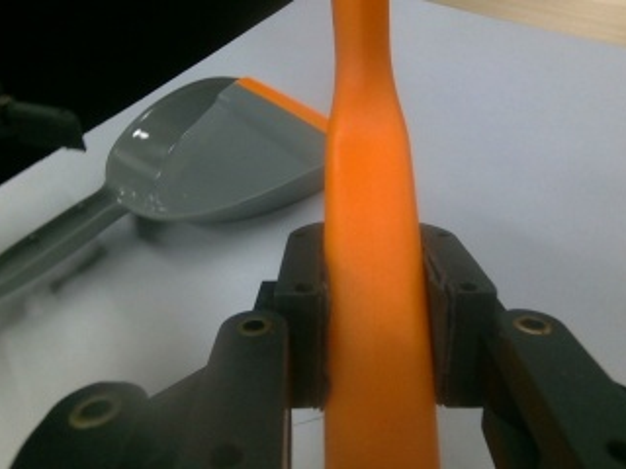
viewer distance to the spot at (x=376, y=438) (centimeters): 7.3
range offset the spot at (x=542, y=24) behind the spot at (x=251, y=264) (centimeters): 8.6
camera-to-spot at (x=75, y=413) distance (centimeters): 5.9
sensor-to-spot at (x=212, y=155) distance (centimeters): 33.2
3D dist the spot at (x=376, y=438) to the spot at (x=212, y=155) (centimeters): 29.1
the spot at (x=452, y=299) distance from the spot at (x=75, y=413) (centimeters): 6.0
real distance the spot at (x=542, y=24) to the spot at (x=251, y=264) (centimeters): 30.7
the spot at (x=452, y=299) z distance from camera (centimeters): 7.3
